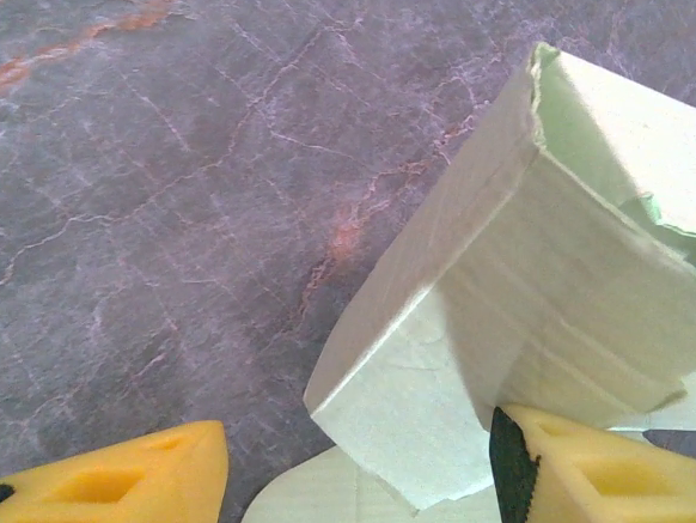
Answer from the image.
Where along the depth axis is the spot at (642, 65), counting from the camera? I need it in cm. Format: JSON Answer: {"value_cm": 27.3}
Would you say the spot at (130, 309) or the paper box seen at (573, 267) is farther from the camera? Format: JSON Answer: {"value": "spot at (130, 309)"}
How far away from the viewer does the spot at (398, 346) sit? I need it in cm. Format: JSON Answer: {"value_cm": 9.5}
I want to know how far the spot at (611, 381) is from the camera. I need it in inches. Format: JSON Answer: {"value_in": 3.1}
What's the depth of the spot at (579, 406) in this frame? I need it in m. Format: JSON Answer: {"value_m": 0.085}
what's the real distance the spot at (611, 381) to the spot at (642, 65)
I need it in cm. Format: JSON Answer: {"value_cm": 27.0}
